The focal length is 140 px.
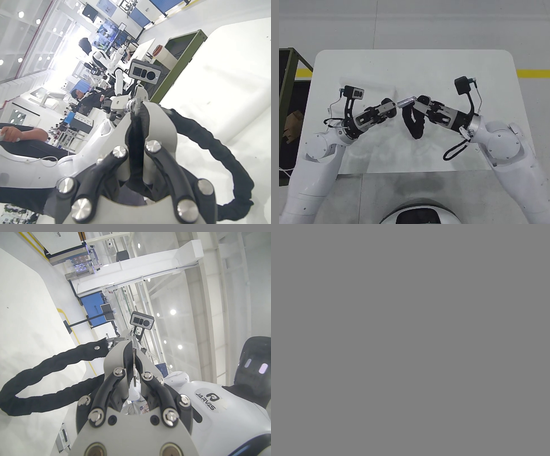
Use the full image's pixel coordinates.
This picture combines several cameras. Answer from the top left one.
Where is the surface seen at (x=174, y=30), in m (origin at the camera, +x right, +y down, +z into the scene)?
(0.885, -1.827, 3.155)

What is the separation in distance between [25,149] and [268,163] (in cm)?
113.4

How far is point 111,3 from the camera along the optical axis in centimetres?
443.5

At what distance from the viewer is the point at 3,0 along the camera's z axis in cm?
341.4

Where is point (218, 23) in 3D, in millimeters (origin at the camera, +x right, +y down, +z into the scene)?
(1188, -1252, 1931)

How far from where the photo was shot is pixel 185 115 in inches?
18.77

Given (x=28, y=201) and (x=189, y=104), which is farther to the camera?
(x=28, y=201)

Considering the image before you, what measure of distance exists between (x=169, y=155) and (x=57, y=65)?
6930 mm

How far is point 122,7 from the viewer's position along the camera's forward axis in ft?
15.234

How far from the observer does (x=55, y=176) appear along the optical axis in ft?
1.469

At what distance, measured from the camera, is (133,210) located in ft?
0.186

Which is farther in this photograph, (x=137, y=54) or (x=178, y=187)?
(x=137, y=54)

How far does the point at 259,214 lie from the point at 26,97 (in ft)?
23.250

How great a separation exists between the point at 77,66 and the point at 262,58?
608.8 centimetres

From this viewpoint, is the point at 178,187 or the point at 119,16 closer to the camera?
the point at 178,187

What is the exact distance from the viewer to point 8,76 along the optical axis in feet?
16.269

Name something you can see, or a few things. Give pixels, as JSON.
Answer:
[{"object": "black cable lock", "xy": [215, 145]}]

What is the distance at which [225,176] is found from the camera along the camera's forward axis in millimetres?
287
